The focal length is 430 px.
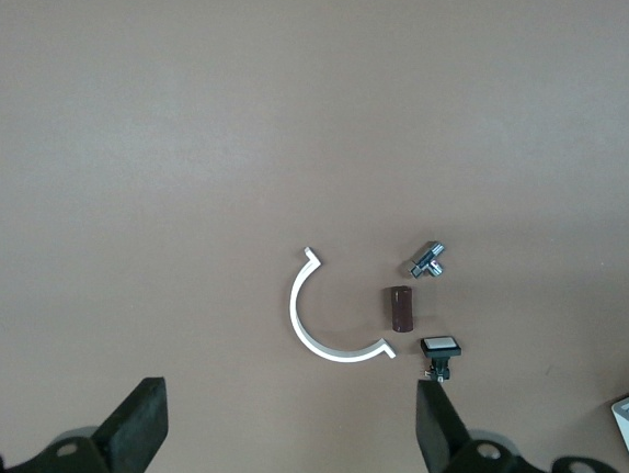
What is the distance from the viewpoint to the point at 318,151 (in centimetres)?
58.8

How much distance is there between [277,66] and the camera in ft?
1.882

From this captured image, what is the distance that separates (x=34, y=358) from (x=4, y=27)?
45.6cm

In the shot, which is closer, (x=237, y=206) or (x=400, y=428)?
(x=237, y=206)

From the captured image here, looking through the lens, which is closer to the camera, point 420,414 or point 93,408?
point 420,414

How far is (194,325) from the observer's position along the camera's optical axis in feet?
2.022

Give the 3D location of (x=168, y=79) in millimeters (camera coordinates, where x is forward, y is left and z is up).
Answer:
(573, 197, 211)

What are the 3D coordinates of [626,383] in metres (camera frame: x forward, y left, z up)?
(0.639, -0.479, -0.226)

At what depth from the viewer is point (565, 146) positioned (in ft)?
1.944

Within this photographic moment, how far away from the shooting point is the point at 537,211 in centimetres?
60.4

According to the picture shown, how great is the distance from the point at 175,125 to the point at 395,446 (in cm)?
57.1

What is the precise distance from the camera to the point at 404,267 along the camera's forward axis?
24.02 inches

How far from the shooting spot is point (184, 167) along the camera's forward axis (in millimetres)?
588

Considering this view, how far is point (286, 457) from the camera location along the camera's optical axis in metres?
0.644

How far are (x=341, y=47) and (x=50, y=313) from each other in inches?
21.86

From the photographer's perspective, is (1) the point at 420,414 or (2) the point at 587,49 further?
(2) the point at 587,49

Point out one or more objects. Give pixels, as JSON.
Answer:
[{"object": "white half ring", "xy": [340, 356]}]

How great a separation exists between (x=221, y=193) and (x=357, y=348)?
0.975 feet
